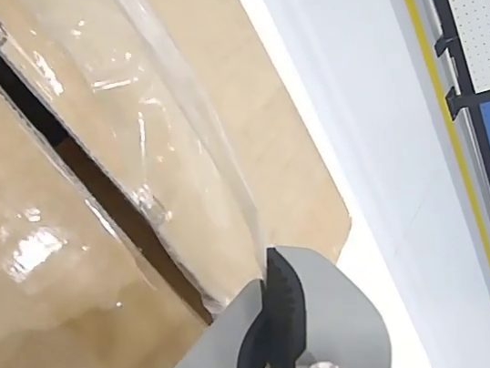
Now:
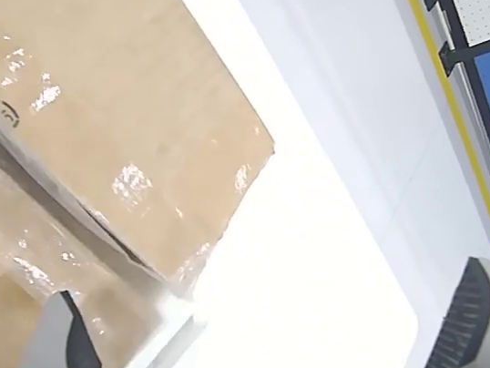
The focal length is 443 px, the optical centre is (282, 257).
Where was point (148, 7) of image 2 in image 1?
[261, 93]
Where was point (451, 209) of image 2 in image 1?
[449, 247]
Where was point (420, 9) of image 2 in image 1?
[430, 56]
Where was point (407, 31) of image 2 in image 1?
[418, 76]
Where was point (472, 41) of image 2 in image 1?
[478, 88]
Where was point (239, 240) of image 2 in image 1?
hidden
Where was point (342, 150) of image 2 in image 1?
[349, 185]
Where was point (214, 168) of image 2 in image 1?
hidden
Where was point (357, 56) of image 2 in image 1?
[368, 94]
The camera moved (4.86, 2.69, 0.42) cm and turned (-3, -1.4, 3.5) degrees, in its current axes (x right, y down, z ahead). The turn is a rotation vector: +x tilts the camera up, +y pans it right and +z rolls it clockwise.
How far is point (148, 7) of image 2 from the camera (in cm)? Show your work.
Same point in image 1: (261, 93)
Lens distortion: too large to triangulate
Depth by eye ≈ 18.9 cm
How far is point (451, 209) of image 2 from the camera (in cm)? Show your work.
Same point in image 1: (449, 247)
Lens distortion: small
Corrected for the turn = (449, 247) rotated by (3, 1.4, -3.5) degrees = (460, 213)
Parallax in x = 460 − 451 = 9 px, too small to triangulate
Depth by eye ≈ 227.4 cm
